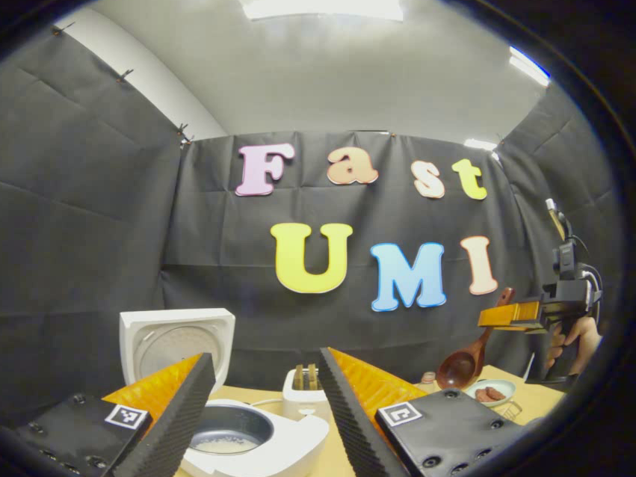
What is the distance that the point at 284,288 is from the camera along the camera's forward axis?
953 mm

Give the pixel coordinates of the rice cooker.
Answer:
(249, 444)

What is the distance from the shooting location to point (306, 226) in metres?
1.040

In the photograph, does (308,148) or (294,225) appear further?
(308,148)

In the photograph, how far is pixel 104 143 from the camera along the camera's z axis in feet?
1.907

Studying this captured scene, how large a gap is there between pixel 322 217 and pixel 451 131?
8.171ft

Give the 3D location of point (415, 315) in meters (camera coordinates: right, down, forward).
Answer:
(0.434, 0.356, 0.916)

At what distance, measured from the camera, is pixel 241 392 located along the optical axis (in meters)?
0.753

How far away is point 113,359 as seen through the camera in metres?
0.536

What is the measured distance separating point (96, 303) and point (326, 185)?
1.130 m

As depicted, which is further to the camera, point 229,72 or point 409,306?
point 229,72

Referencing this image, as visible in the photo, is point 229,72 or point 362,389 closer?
point 362,389

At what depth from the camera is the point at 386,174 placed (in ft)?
3.659

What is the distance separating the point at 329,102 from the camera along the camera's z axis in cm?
225.9

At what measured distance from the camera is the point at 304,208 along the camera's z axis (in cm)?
107.4

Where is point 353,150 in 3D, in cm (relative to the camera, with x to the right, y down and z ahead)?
(20.5, -51.5, 116.8)

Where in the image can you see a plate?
(494, 392)

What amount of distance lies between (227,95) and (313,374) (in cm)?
292.3

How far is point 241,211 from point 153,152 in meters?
0.593
